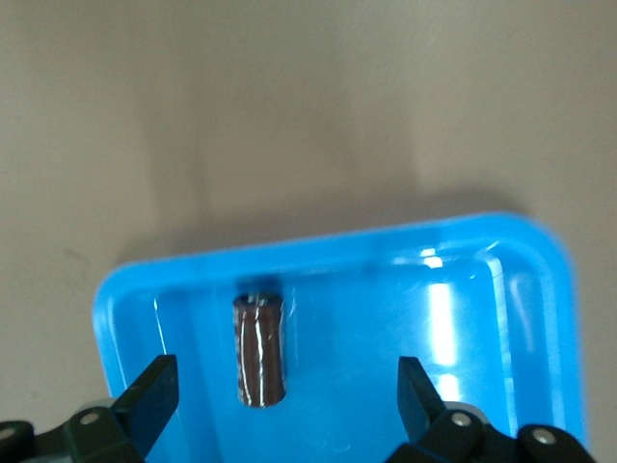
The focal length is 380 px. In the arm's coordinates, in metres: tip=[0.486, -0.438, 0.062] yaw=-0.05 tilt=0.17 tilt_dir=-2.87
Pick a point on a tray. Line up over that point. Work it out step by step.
Tray: at (482, 318)
Where the gripper would land: (312, 322)
Gap right in the image ≈ 0.097 m
Gap up in the image ≈ 0.008 m
Image right, in the arm's axes = (cos(yaw), sin(yaw)) = (cos(-0.05), sin(-0.05)) = (0.999, -0.050)
Image up, in the arm's axes = (-sin(yaw), cos(yaw)) = (0.050, 0.999)
Move = gap right × image right + gap up × image up = 0.097 × (0.999, -0.050) + 0.008 × (0.050, 0.999) = (0.097, 0.003) m
Goal = tip + move = (0.486, -0.438) + (0.097, 0.003) = (0.583, -0.435) m
Length of the move = √(0.097² + 0.003²) = 0.097 m
Lined up before the move (within 0.02 m)? 0.097 ≥ 0.02, so no
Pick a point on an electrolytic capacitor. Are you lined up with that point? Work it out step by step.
Electrolytic capacitor: at (258, 349)
Where the gripper would land: (312, 322)
Gap right in the image ≈ -0.027 m
Gap up in the image ≈ -0.007 m
Image right, in the arm's axes = (cos(yaw), sin(yaw)) = (cos(-0.05), sin(-0.05)) = (0.999, -0.050)
Image up, in the arm's axes = (-sin(yaw), cos(yaw)) = (0.050, 0.999)
Move = gap right × image right + gap up × image up = -0.027 × (0.999, -0.050) + (-0.007) × (0.050, 0.999) = (-0.027, -0.006) m
Goal = tip + move = (0.486, -0.438) + (-0.027, -0.006) = (0.459, -0.444) m
Length of the move = √((-0.027)² + (-0.006)²) = 0.028 m
Lined up (within 0.02 m)? 0.028 ≥ 0.02, so no
